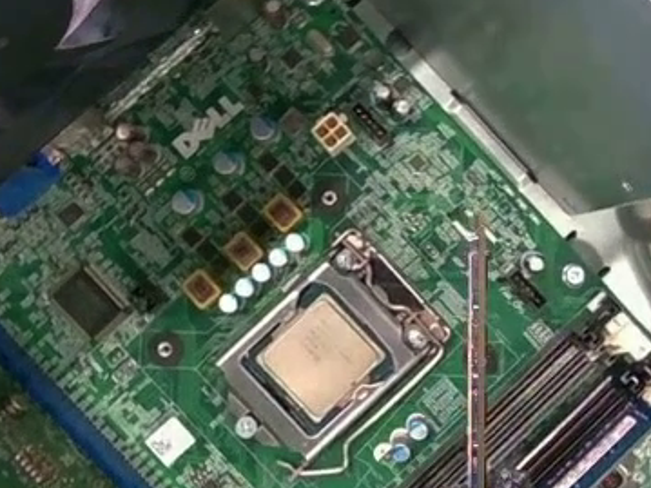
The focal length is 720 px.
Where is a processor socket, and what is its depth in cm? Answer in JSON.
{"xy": [350, 334], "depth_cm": 24.0}
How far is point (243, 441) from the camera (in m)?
0.243
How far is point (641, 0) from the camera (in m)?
0.112
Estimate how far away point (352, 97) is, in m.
0.249
